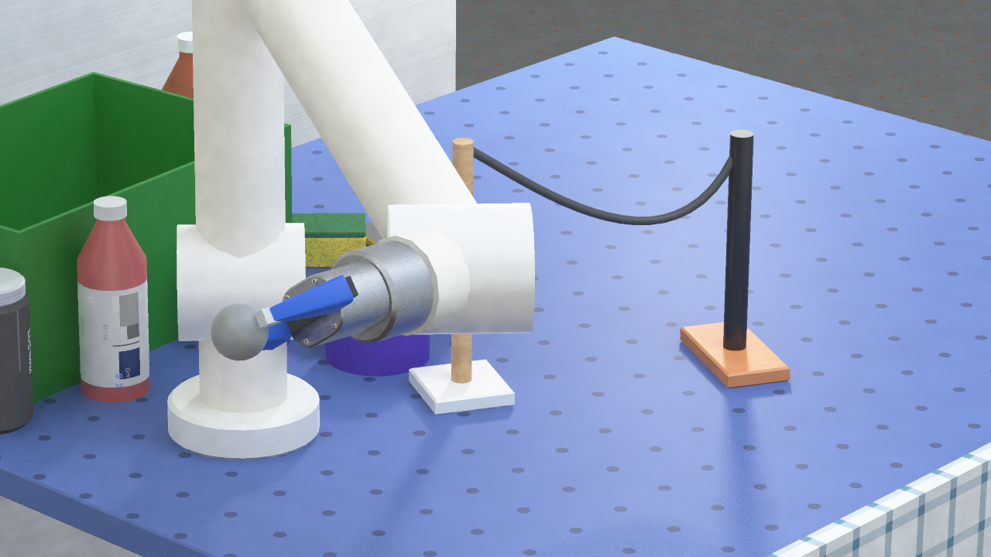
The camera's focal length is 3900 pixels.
lens-to-ball seen at x=238, y=332 distance - 2.90 metres.
the bottle seen at x=113, y=309 → the ball seen at x=238, y=332 length - 0.67 metres.
3D dist pixel x=330, y=111 to pixel x=598, y=258 - 0.79 metres.
estimated depth of the bottle seen at x=113, y=309 - 3.55 metres.
true distance pixel x=168, y=331 to pixel x=299, y=76 - 0.55 metres.
